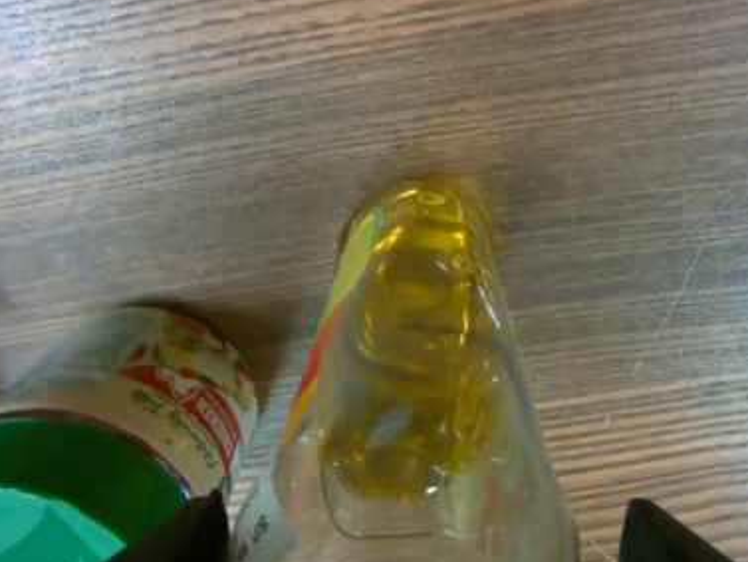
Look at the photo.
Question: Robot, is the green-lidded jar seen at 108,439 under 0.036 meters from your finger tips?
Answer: no

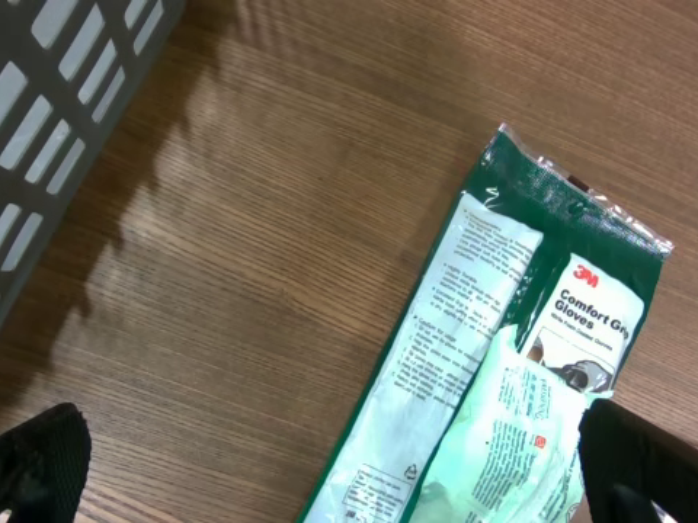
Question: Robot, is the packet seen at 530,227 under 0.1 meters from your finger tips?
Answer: no

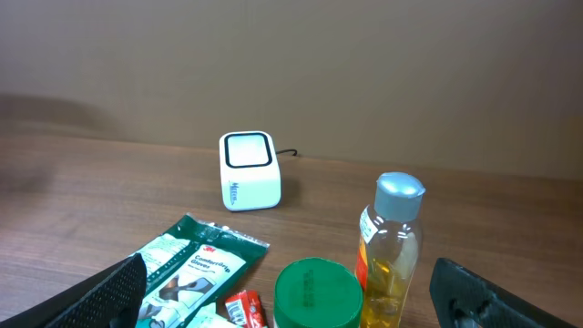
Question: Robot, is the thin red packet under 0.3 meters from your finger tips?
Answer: yes

